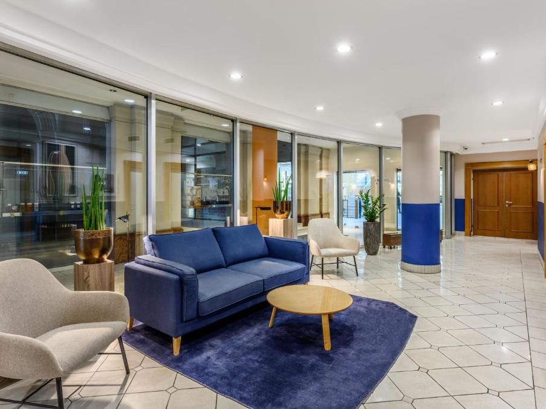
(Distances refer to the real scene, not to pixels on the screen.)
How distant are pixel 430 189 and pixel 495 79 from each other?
1828 mm

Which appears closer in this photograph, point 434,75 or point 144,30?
point 144,30

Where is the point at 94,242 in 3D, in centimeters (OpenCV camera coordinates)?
(-155, 33, 285)

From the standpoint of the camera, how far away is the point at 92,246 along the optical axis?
9.35ft

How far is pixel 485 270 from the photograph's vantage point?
5587mm

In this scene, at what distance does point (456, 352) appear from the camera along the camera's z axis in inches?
106

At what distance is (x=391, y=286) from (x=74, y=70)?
4489 millimetres

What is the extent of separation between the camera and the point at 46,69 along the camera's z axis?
294 centimetres

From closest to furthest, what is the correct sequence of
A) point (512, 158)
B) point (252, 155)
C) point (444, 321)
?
1. point (444, 321)
2. point (252, 155)
3. point (512, 158)

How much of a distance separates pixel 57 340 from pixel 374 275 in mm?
4344

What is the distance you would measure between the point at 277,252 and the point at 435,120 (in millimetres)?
3336

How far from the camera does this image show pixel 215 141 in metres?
4.79

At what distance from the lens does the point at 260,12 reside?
2.52m

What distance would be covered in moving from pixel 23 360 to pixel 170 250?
1617mm

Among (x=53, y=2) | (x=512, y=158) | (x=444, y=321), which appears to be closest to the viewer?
(x=53, y=2)

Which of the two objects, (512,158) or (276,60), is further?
(512,158)

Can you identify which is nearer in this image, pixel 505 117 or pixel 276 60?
pixel 276 60

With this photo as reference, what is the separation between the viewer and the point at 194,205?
4462mm

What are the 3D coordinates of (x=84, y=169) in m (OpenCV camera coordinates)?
(-1.86, -0.34, 3.25)

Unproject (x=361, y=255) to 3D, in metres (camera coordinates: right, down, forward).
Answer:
(1.83, 1.07, 6.83)

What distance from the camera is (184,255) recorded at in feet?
10.9

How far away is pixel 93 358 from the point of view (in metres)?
2.61

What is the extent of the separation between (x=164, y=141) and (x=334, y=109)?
2764mm
